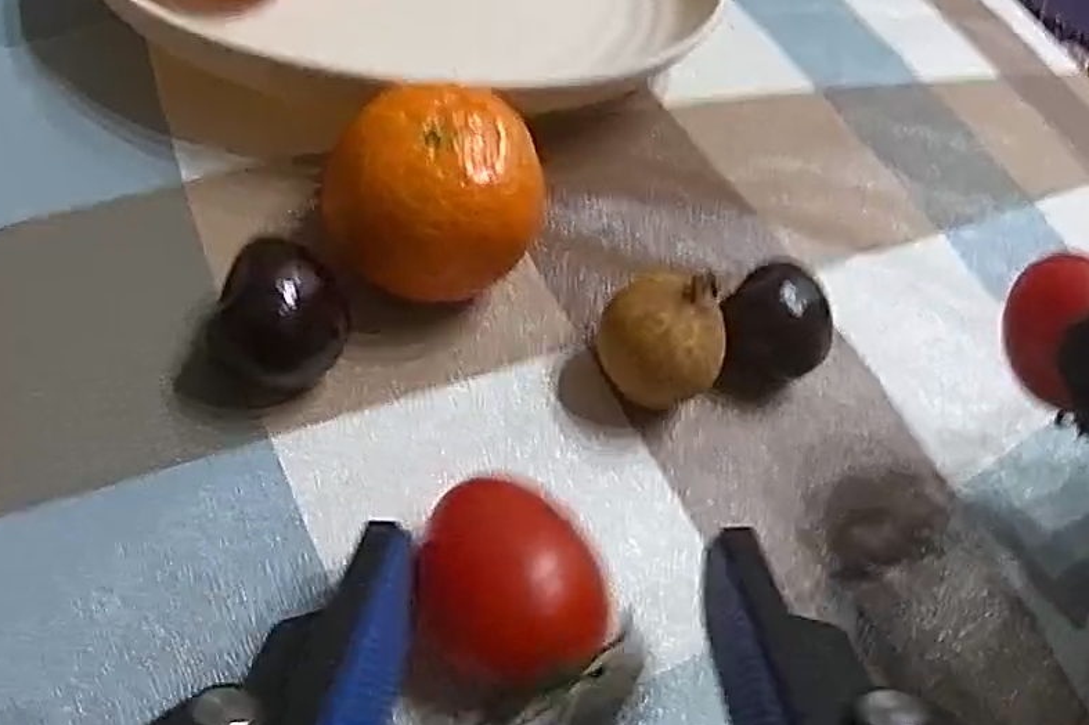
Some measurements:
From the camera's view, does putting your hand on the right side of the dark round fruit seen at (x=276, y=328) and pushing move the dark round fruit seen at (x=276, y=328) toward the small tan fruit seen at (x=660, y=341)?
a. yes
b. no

b

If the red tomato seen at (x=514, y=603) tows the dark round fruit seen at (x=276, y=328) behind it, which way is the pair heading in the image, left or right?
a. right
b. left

a

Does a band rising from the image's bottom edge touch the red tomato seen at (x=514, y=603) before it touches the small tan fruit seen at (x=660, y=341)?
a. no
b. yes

b

